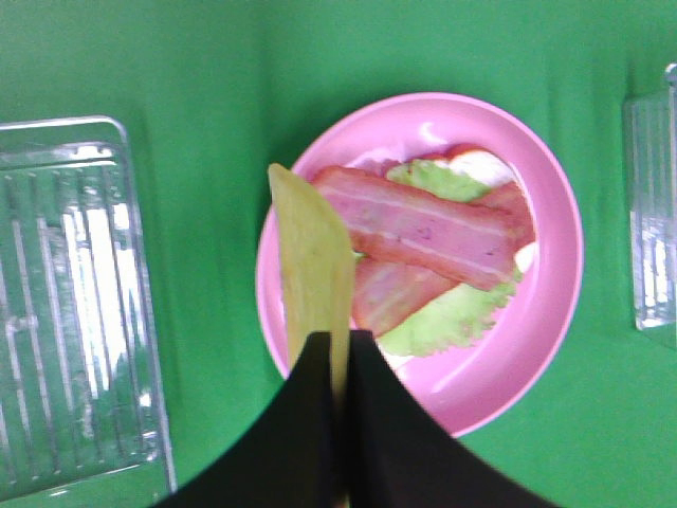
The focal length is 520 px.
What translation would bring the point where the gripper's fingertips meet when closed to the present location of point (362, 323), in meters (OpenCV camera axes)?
(0.014, 0.020, 0.171)

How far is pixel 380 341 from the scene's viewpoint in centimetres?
30.5

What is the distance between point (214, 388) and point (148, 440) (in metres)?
0.04

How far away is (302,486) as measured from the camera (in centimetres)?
6.3

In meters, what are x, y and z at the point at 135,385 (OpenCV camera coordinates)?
(-0.112, 0.086, 0.293)

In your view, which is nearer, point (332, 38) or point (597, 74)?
point (332, 38)

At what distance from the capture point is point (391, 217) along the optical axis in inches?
11.68

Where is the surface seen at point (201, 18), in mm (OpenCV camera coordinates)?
(-73, -115, 286)

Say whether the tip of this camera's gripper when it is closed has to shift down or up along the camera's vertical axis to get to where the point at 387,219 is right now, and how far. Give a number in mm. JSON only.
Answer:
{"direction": "up", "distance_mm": 38}

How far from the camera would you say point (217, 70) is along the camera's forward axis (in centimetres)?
29.0

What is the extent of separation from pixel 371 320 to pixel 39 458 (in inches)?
7.60

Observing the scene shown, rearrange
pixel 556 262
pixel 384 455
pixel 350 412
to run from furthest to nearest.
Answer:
1. pixel 556 262
2. pixel 350 412
3. pixel 384 455

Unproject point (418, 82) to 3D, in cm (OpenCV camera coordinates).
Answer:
(5.1, -9.2, 32.4)

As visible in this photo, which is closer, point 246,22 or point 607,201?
point 246,22

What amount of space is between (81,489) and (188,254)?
0.464 ft

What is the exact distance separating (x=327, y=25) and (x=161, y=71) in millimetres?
98

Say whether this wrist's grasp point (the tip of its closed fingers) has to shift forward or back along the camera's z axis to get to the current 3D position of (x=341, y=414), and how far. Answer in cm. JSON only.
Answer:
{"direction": "back", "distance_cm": 2.1}

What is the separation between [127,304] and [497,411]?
0.754 ft

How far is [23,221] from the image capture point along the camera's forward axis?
0.882 ft

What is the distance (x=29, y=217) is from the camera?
269 millimetres

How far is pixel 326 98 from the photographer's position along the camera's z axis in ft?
1.01

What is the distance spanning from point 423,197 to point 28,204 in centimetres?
21.0

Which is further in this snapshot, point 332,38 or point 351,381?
point 332,38

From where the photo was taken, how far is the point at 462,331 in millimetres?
319

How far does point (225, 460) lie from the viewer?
70mm

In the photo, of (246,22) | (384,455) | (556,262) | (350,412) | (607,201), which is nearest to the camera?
(384,455)

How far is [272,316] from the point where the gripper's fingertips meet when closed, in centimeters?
16.6
